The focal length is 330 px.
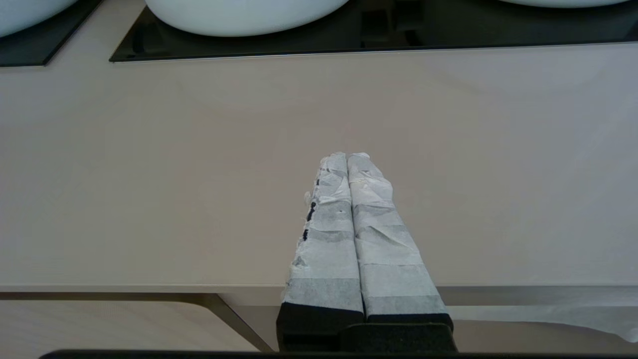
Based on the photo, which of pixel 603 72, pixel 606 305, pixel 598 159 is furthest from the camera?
pixel 603 72

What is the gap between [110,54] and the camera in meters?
0.413

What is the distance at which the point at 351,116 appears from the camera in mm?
326

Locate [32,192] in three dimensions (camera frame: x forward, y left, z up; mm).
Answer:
(295, 265, -8)

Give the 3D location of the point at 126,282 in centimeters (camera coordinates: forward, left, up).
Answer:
(24.2, 14.6, -7.4)

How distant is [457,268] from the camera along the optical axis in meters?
0.233

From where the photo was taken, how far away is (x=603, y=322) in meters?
0.223

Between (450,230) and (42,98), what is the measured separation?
1.505 feet

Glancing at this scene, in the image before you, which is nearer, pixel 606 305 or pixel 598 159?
pixel 606 305

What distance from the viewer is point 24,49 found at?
0.418 m

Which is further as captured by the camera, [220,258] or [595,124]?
[595,124]

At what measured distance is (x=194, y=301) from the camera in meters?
0.242

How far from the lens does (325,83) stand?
0.357 metres

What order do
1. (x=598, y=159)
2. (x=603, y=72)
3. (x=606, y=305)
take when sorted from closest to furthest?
(x=606, y=305)
(x=598, y=159)
(x=603, y=72)

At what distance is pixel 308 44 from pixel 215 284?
298mm

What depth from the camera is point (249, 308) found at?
255 mm

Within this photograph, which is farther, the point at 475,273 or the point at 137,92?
the point at 137,92

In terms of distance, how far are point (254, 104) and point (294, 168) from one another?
0.099 m

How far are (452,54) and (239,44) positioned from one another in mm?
257

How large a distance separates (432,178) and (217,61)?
286 mm

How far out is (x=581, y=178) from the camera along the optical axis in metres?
0.268

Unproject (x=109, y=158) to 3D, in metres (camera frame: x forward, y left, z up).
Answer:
(0.313, 0.205, 0.025)

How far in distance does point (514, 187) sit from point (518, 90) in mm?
127
